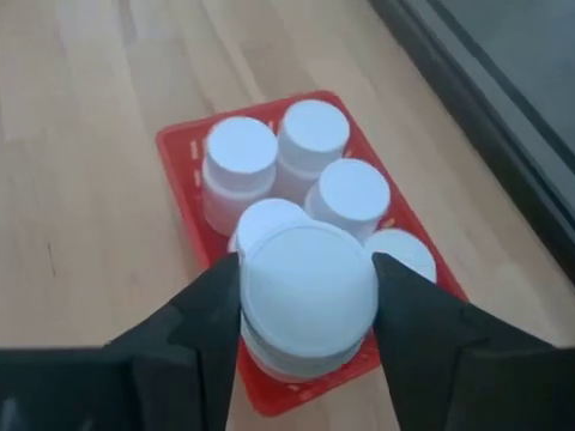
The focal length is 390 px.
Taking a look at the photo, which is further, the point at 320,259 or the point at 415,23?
the point at 415,23

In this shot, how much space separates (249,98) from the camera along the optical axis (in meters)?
0.306

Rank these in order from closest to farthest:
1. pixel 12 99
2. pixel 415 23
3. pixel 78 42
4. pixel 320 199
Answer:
pixel 320 199, pixel 12 99, pixel 78 42, pixel 415 23

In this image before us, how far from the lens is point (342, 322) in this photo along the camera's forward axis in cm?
9.4

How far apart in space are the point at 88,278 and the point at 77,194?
5.9cm

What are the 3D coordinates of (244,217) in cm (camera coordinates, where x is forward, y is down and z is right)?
(17.4, 0.1, -1.9)

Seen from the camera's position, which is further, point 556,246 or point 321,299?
point 556,246

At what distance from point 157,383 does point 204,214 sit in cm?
18.0

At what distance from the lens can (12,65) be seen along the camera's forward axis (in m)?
0.285

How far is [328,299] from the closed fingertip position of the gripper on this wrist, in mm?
15

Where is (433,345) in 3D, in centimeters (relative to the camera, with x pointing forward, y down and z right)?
(6.9, 2.3, 2.5)

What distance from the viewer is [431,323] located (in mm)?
70

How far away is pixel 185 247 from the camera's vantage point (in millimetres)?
238

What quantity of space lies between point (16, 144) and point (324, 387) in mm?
252

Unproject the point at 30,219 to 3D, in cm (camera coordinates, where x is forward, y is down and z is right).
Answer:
(23.0, 0.3, -16.0)

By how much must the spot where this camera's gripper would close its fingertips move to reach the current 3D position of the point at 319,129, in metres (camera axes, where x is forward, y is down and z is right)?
(0.096, -0.064, 0.013)

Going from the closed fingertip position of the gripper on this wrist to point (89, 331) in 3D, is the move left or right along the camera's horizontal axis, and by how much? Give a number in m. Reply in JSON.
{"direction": "left", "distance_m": 0.113}

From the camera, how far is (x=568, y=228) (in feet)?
0.885

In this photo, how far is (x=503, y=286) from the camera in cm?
26.1

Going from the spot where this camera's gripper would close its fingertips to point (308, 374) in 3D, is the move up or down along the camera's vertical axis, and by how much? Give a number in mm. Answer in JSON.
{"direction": "down", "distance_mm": 22}

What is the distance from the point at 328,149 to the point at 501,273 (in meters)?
0.156

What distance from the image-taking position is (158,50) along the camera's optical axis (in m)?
0.316

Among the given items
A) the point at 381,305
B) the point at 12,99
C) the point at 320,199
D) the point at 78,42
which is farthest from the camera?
the point at 78,42

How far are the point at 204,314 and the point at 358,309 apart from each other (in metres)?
0.041

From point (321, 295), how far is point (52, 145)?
0.245 metres

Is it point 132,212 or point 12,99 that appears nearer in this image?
point 132,212

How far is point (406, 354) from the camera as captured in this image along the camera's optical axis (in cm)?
7.9
